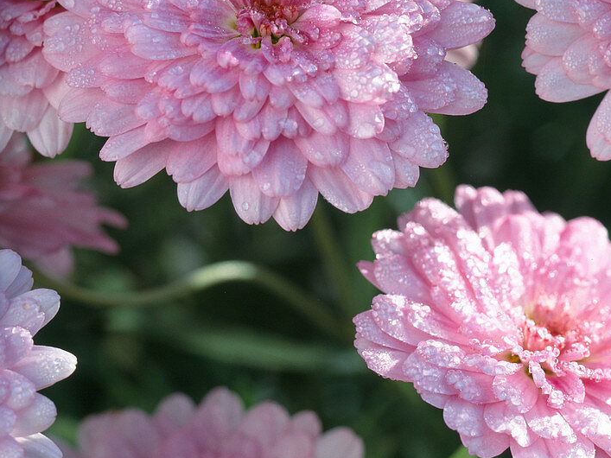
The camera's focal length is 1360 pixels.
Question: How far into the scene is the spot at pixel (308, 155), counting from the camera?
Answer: 0.144 m

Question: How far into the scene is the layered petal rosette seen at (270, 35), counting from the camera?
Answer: 0.150 m

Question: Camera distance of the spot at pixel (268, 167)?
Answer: 0.143 m

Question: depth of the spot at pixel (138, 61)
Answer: 0.145 m

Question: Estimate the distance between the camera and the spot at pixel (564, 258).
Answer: 0.156 m

